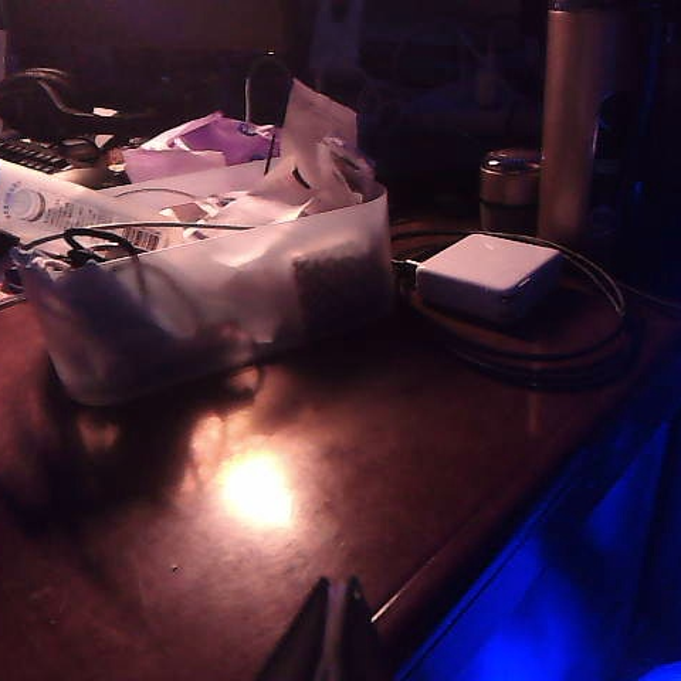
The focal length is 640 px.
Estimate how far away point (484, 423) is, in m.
0.34
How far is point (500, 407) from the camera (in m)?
0.35
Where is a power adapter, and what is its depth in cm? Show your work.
Location: (488, 277)
Edge pixels: (420, 264), (547, 291)
Size in the image = sqrt((547 - 420)**2 + (291 - 264)**2) = 130 px
Actual size ~ 9.0 cm
Distance from the camera = focal length * actual size / size in the image = 640 * 9.0 / 130 = 44.3 cm
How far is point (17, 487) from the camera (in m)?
0.32
